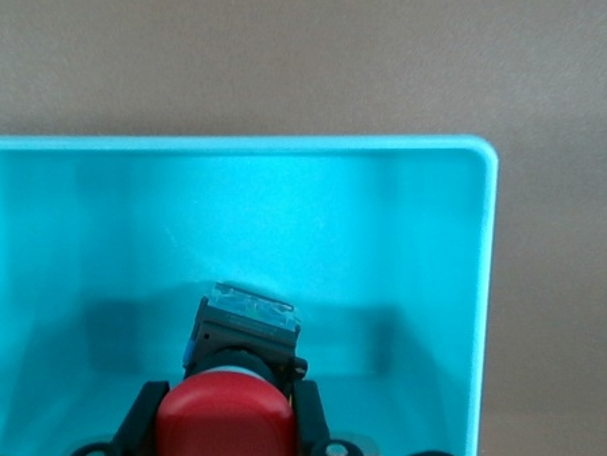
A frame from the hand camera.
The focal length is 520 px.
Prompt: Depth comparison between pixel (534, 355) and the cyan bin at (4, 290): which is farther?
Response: Pixel (534, 355)

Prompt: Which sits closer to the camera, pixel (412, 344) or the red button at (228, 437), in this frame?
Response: The red button at (228, 437)

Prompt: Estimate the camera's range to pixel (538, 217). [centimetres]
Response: About 20.8 centimetres

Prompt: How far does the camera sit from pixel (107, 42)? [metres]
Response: About 0.185 metres

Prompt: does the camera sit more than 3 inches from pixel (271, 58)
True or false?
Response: True

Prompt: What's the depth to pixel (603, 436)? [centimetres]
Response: About 22.9 centimetres

